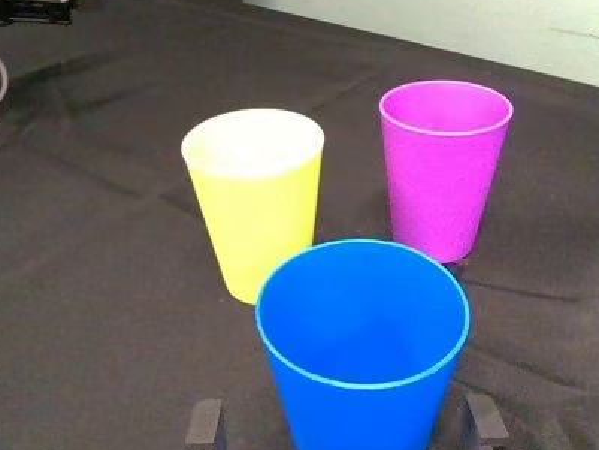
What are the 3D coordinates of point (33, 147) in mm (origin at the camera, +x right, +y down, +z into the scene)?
(-202, -59, 447)

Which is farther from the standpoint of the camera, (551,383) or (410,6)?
(410,6)

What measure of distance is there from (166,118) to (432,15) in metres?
0.538

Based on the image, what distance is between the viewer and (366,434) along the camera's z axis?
0.170 metres

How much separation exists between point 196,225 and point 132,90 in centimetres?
22.4

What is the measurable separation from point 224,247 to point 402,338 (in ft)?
0.322

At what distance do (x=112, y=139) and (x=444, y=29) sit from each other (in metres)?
0.583

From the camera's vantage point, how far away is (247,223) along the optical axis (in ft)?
0.841

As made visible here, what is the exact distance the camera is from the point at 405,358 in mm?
219

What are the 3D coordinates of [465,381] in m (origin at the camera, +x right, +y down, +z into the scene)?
(0.072, 0.068, 0.253)

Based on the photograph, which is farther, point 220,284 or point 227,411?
point 220,284

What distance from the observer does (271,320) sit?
0.196 meters

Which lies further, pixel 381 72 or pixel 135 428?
pixel 381 72

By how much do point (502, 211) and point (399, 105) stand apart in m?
0.099

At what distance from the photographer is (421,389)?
0.527ft

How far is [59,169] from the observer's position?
0.418 m

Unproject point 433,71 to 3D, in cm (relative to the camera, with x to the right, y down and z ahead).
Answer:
(12.1, -13.9, 53.0)

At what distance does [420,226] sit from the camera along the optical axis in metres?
0.300

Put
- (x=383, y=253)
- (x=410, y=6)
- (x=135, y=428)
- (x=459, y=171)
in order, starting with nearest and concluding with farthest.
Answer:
(x=383, y=253) → (x=135, y=428) → (x=459, y=171) → (x=410, y=6)

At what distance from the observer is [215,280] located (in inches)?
12.35

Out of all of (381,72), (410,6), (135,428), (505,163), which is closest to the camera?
(135,428)

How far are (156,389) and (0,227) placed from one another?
0.175 metres

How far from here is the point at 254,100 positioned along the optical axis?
49.5 cm
